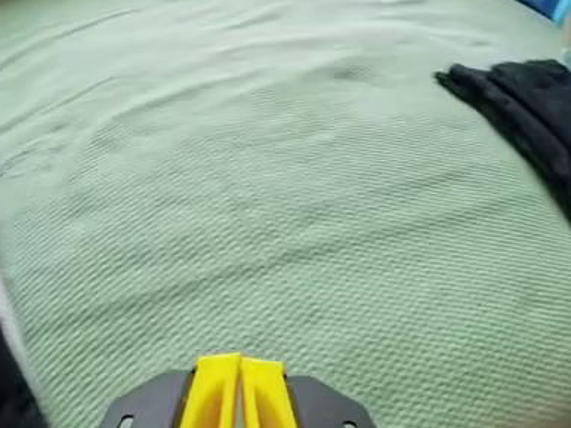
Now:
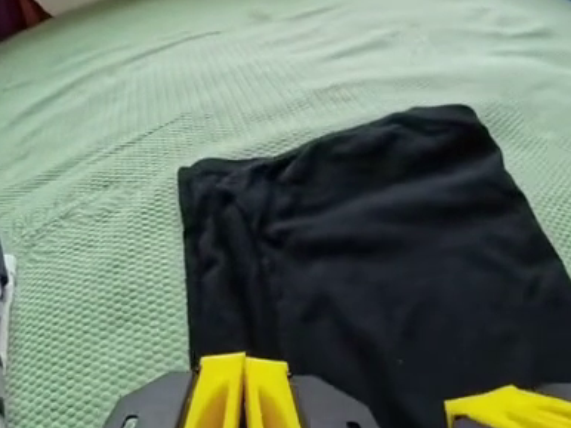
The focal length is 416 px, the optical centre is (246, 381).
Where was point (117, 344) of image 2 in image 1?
[82, 226]
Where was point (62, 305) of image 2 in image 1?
[35, 208]
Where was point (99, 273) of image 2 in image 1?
[62, 184]
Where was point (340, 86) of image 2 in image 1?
[238, 50]
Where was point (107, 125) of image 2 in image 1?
[50, 87]
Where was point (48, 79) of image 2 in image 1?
out of view
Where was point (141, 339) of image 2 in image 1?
[99, 221]
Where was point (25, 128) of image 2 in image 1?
out of view
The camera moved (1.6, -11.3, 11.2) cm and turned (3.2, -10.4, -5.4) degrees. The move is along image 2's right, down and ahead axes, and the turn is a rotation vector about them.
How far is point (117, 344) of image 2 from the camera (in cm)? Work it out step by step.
Same point in image 1: (82, 226)
Lens distortion: too large to triangulate
Depth ~ 28.7 cm
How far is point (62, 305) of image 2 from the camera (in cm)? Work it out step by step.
Same point in image 1: (35, 208)
Lens distortion: too large to triangulate
Depth ~ 30.8 cm
